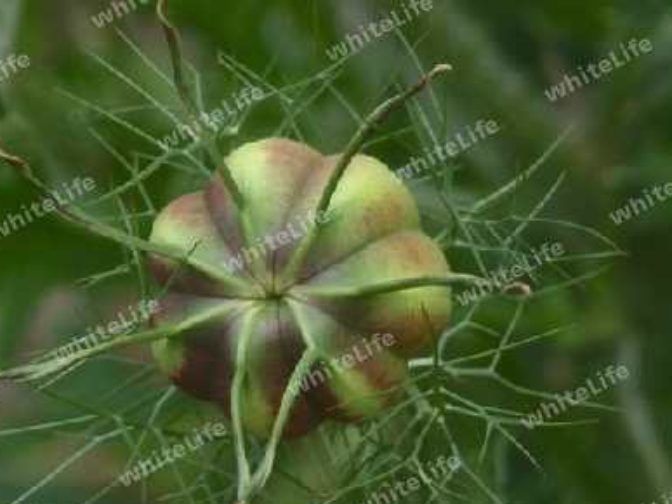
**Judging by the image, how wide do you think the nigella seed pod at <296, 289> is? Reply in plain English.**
The nigella seed pod at <296, 289> is roughly 0.024m across.

